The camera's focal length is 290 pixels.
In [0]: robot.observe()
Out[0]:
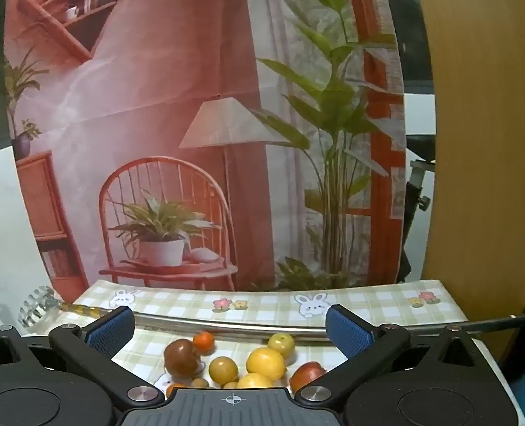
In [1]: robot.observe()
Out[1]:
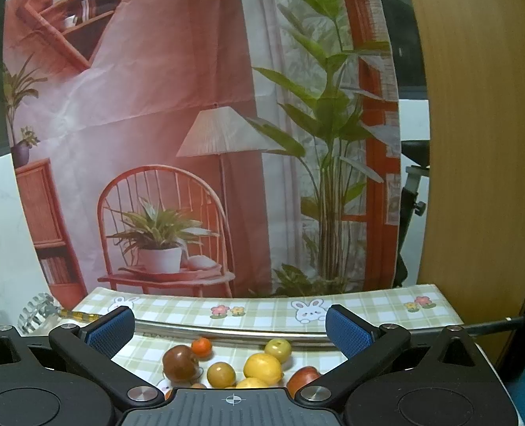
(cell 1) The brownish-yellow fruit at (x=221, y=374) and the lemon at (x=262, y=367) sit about 7 cm from each other.
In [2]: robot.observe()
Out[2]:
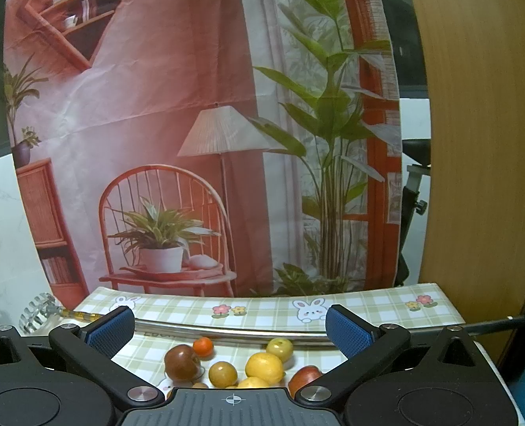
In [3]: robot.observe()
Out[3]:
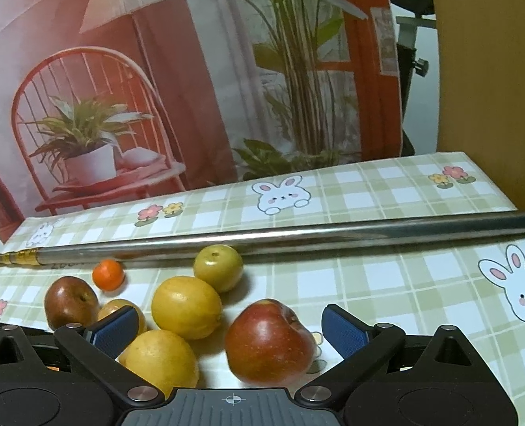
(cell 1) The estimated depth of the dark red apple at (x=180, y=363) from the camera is 41 cm.
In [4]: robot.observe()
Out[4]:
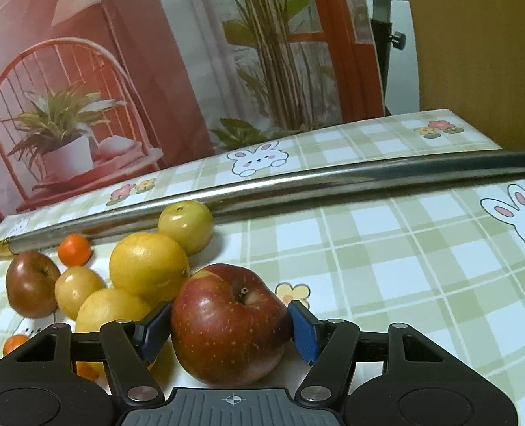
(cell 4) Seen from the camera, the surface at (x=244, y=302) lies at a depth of 13 cm.
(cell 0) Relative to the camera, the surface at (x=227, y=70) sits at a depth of 69 cm.
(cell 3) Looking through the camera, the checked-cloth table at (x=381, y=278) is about 26 cm away.
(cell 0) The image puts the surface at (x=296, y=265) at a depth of 85 cm.
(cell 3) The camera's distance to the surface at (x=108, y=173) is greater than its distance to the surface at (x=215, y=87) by 9 cm.
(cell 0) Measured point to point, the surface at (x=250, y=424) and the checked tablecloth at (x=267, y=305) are 59 cm apart.
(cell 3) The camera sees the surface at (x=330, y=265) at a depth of 28 cm.
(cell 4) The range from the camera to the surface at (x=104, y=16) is 42 cm.
